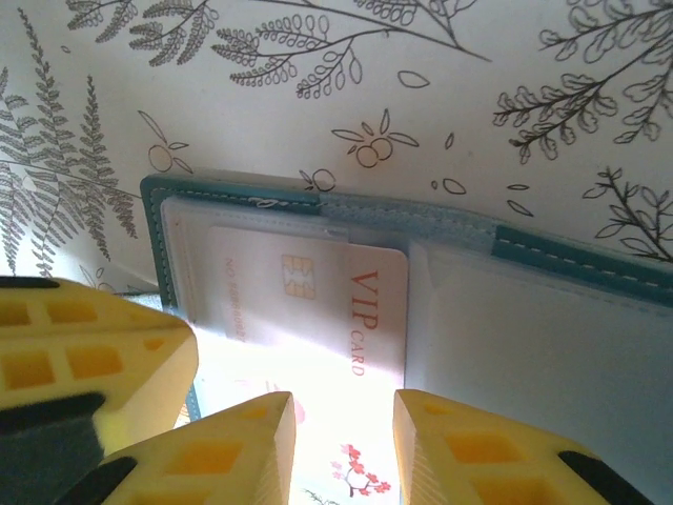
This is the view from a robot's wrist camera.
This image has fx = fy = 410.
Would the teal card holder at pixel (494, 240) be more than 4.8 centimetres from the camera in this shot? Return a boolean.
true
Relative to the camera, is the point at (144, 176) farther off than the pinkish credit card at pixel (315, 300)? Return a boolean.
true
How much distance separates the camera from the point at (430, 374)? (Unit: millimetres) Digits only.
100
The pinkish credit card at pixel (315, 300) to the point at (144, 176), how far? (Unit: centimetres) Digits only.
6.7
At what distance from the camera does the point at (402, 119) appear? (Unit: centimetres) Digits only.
8.7
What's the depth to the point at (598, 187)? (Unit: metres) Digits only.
0.077
